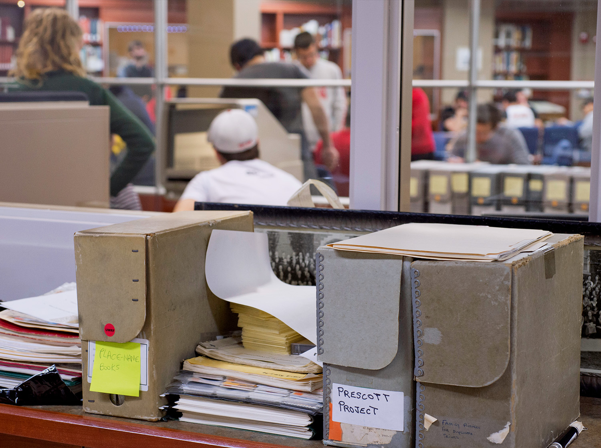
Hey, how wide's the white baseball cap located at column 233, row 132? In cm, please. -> About 16.3 cm
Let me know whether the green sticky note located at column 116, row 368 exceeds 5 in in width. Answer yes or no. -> No
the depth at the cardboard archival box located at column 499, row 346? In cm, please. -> About 125.5 cm
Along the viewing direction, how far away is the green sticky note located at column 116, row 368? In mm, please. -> About 1455 mm
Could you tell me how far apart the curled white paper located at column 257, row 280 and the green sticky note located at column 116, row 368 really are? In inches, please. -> About 11.6 in
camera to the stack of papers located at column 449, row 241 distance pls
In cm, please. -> About 136.1 cm
